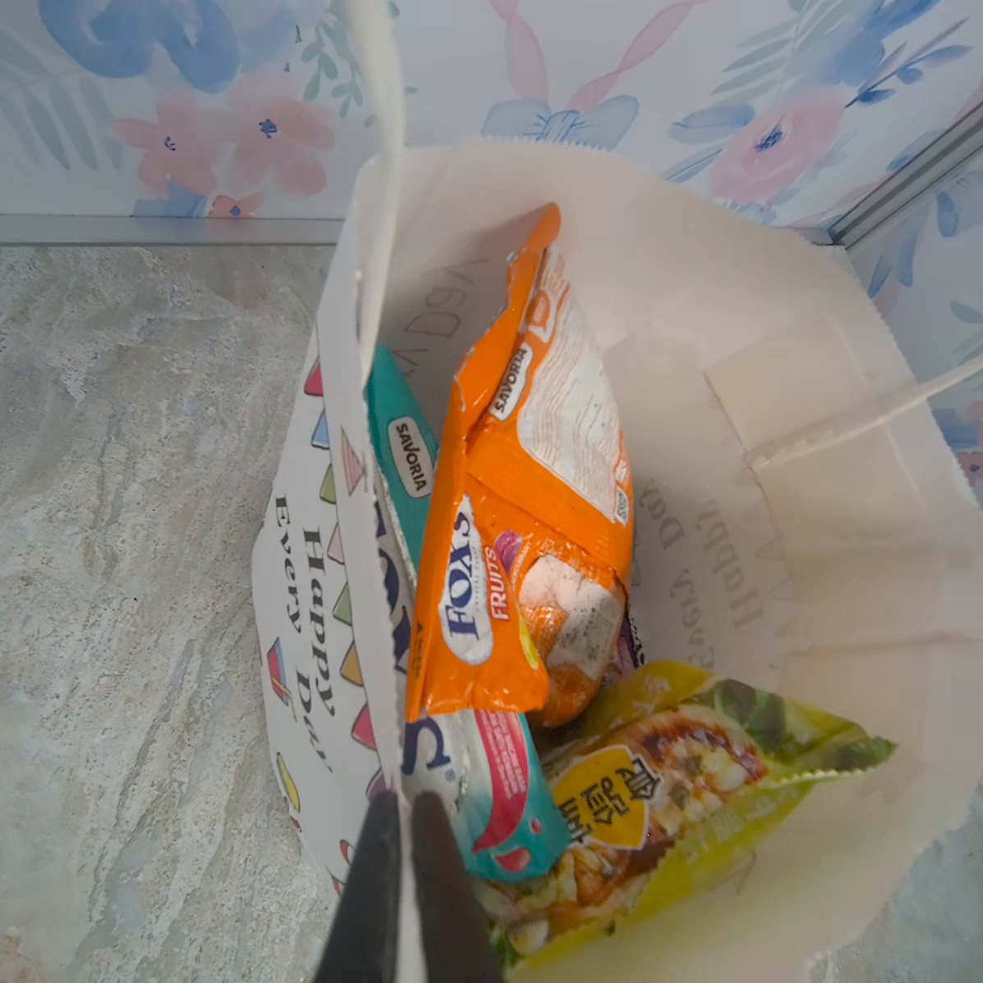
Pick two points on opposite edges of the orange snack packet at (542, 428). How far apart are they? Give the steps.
Actual span ≈ 11.6 cm
Opposite edges: (506, 709), (563, 271)
Span in the image = sqrt((563 - 506)^2 + (709 - 271)^2) = 442 px
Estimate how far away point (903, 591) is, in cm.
18.0
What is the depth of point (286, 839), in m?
0.309
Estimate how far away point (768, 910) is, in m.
0.114
